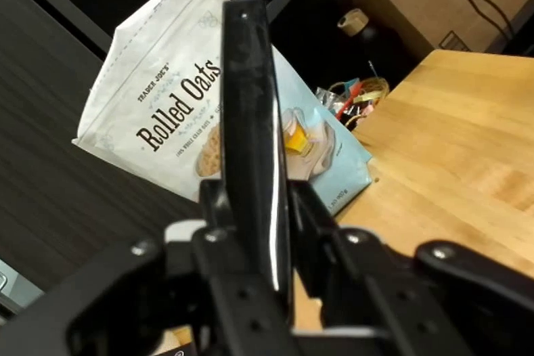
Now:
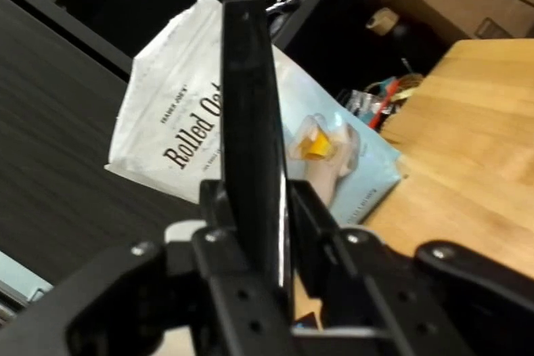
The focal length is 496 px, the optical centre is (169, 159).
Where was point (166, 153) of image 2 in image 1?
[139, 133]
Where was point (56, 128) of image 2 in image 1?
[15, 95]
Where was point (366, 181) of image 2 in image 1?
[338, 180]
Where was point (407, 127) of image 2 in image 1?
[379, 130]
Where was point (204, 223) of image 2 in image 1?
on the gripper
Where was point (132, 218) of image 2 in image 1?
[87, 194]
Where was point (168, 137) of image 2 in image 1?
[143, 116]
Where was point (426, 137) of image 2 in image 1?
[399, 142]
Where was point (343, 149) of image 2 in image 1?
[319, 147]
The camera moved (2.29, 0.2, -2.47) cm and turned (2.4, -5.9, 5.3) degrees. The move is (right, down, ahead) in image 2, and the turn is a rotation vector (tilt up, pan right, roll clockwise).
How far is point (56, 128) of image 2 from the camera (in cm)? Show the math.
Match in image 1: (15, 95)
Lens distortion: small
Corrected for the turn = (15, 95) rotated by (-2.4, 5.9, -5.3) degrees = (66, 129)
Parallax in x = 66 − 56 = 10 px
Pixels from centre = 66 − 169 = -103 px
Depth = (focal length × move right − pixels from centre × move ahead) ÷ parallax = (496 × 2.29 − (-103) × (-2.47)) ÷ 10 = (1135.84 − 254.41) ÷ 10 = 881.43 ÷ 10 = 88.1 cm
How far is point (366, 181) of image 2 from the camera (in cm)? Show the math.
Match in image 1: (338, 180)
Lens distortion: small
Corrected for the turn = (338, 180) rotated by (-2.4, 5.9, -5.3) degrees = (400, 183)
Parallax in x = 400 − 366 = 34 px
Pixels from centre = 400 − 169 = 231 px
Depth = (focal length × move right − pixels from centre × move ahead) ÷ parallax = (496 × 2.29 − 231 × (-2.47)) ÷ 34 = (1135.84 − (-570.57)) ÷ 34 = 1706.41 ÷ 34 = 50.2 cm
